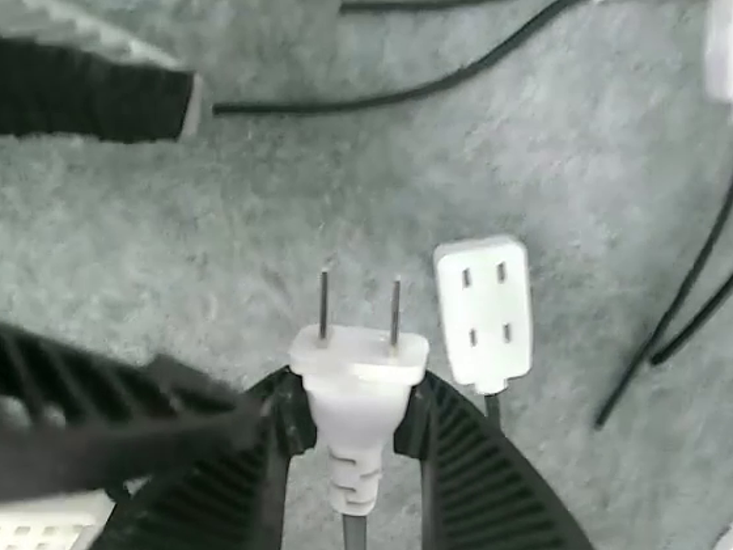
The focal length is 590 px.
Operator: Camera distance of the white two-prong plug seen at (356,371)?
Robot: Roughly 11.2 cm.
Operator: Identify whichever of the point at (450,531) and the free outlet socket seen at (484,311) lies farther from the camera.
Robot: The farther one is the free outlet socket seen at (484,311).
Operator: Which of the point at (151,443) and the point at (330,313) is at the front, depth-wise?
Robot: The point at (151,443) is nearer.
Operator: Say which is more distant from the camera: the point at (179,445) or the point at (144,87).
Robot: The point at (144,87) lies farther out.
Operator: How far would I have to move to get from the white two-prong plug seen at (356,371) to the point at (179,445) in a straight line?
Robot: Roughly 4.8 cm.
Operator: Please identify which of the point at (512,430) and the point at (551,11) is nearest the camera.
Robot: The point at (551,11) sits closer.
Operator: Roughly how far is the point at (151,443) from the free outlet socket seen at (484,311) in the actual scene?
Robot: Around 15.1 cm.
